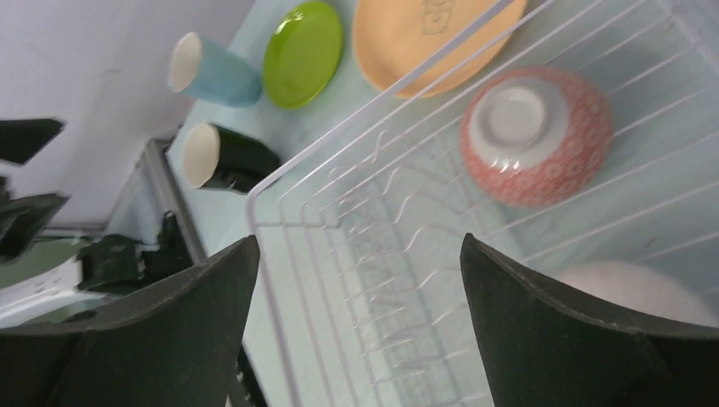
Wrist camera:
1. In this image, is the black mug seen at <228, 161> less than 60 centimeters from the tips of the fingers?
yes
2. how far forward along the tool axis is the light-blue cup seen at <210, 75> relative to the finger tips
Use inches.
14 inches
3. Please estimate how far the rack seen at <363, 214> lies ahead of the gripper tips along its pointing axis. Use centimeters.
18 centimeters
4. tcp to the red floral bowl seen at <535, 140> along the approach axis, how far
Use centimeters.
11 centimeters
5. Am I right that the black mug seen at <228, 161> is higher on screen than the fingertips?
yes
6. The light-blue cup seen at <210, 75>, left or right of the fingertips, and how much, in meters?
0.20 meters left
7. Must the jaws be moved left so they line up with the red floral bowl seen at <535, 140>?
no
